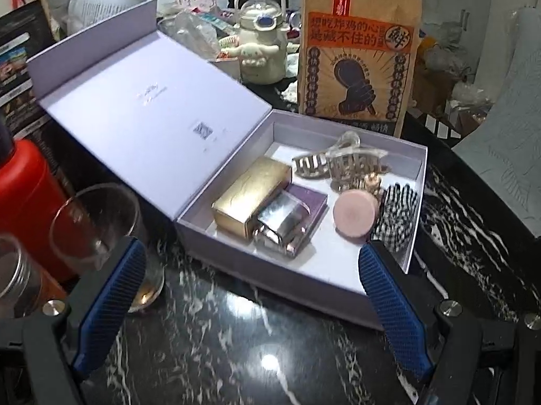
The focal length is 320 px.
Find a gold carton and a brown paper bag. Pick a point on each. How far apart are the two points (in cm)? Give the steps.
Gold carton: pixel (234, 210), depth ≈ 33.1 cm
Brown paper bag: pixel (360, 39), depth ≈ 36.4 cm
Offset across the image ≈ 25.0 cm
Depth offset = 36.4 − 33.1 = 3.3 cm
Distance = √(offset across the image² + depth offset²) = √(25.0² + 3.3²) = 25.2 cm
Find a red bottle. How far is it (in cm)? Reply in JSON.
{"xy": [17, 198], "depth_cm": 23.6}
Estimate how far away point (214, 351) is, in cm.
25.5
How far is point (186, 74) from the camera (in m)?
0.425
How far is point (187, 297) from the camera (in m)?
0.301
